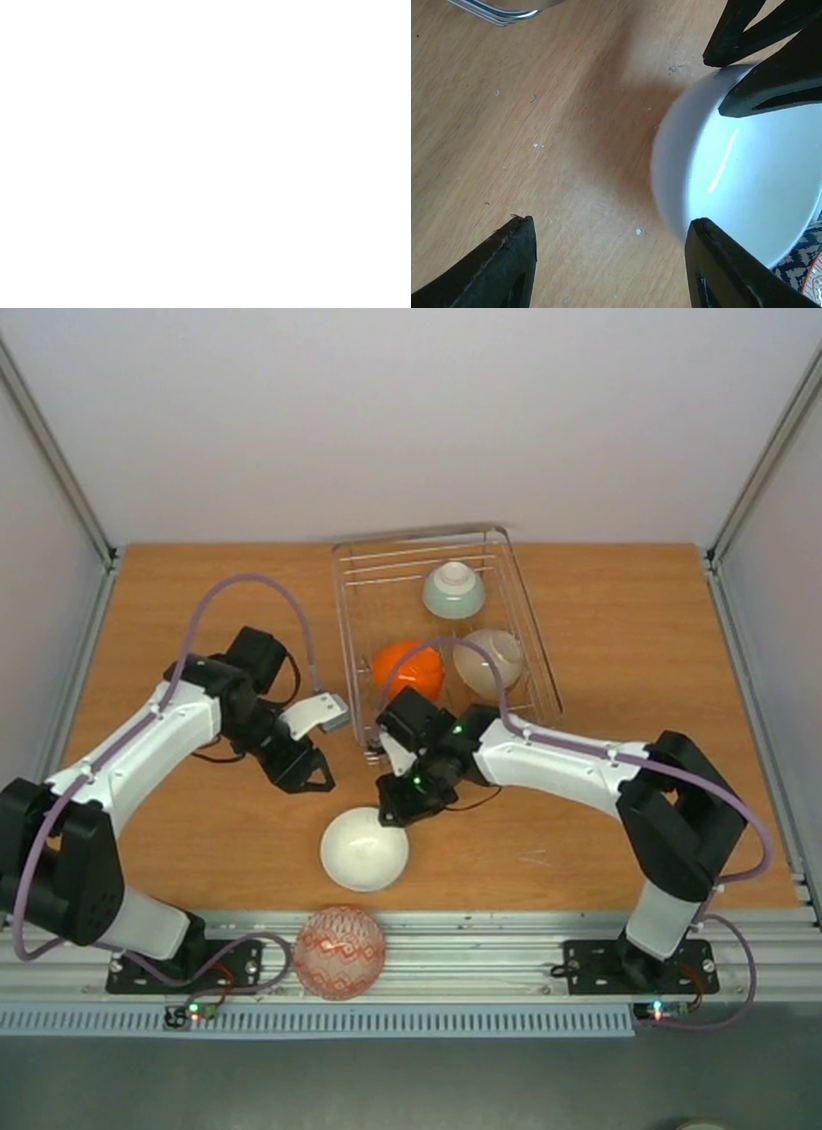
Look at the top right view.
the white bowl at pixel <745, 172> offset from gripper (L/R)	Right: 3.3 inches
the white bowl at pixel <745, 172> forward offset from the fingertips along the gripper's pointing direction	4.0 inches
